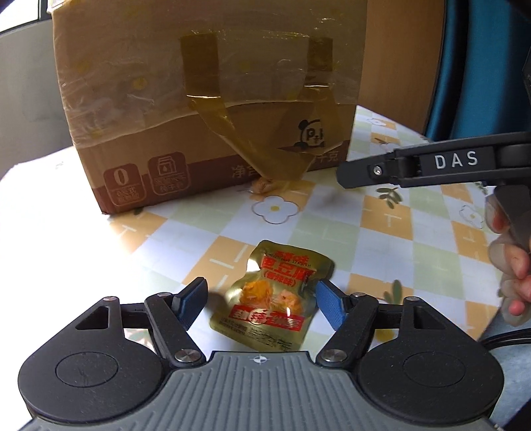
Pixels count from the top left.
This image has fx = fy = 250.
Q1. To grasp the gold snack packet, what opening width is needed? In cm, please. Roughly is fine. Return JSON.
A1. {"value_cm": 6}

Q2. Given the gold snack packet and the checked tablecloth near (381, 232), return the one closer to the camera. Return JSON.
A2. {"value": "gold snack packet"}

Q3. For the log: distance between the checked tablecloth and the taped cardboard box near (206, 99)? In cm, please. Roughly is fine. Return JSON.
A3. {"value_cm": 19}

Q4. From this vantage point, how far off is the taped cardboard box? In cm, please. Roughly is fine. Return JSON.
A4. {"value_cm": 18}

